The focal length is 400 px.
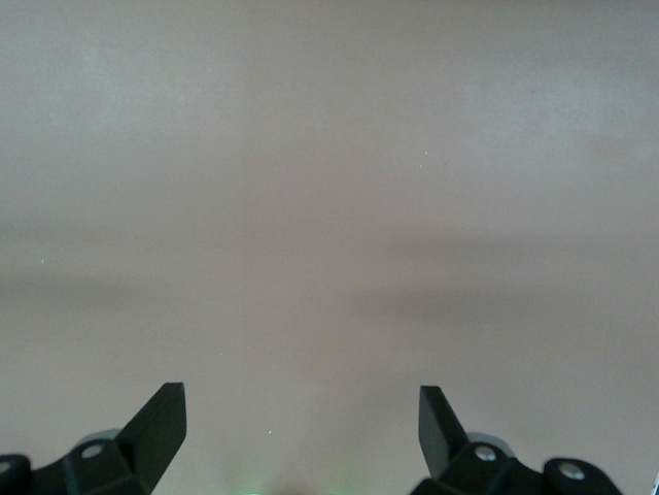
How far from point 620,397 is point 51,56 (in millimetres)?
966

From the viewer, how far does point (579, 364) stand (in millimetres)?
629

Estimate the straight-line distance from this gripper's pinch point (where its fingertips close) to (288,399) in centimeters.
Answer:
49.4

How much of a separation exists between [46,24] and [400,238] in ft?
1.711

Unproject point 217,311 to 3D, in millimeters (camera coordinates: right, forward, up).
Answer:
(-167, 582, -92)

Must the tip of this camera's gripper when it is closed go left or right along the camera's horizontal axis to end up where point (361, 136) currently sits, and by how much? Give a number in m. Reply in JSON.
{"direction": "right", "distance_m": 0.051}

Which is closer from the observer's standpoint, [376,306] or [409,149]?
[409,149]

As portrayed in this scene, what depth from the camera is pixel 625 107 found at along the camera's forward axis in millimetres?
540

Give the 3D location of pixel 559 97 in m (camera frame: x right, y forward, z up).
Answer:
(0.307, 0.534, 0.205)

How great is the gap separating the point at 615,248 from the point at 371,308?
37.4 centimetres

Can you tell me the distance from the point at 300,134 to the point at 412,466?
1.841 feet

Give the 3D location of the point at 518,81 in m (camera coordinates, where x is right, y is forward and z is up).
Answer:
(0.248, 0.527, 0.222)

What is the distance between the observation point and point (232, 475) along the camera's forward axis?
0.651m

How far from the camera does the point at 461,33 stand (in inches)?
20.04

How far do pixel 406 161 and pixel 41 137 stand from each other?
48.0 centimetres

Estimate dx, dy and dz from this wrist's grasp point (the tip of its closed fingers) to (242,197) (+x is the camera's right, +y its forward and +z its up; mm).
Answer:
(-112, 381, 130)

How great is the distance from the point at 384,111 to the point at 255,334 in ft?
1.197

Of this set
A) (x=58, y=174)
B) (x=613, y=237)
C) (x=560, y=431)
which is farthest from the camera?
(x=560, y=431)

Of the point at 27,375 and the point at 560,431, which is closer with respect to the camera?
the point at 27,375

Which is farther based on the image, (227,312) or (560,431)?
(560,431)

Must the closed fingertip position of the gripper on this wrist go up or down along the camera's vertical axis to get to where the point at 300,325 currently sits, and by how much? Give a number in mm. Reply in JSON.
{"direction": "down", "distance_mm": 53}

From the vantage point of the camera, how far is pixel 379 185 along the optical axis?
55.0cm

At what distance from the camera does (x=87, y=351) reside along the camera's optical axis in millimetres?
586

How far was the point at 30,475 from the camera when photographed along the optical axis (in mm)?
102

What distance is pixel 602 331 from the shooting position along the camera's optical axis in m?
0.617

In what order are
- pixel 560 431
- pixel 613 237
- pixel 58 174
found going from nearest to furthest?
pixel 58 174, pixel 613 237, pixel 560 431

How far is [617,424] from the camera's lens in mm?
659
